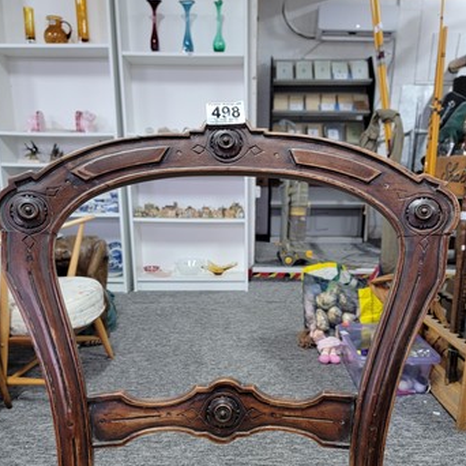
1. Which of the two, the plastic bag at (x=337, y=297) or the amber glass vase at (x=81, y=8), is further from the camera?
The amber glass vase is the more distant one.
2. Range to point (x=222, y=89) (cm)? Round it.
Looks like 319 centimetres.
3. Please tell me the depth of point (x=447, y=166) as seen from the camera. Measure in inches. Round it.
Around 93 inches.
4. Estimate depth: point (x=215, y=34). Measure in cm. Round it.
Point (x=215, y=34) sits about 308 centimetres away.
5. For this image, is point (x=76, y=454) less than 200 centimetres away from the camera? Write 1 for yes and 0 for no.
1
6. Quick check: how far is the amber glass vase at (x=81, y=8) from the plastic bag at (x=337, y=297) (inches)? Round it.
I'd say 66 inches.
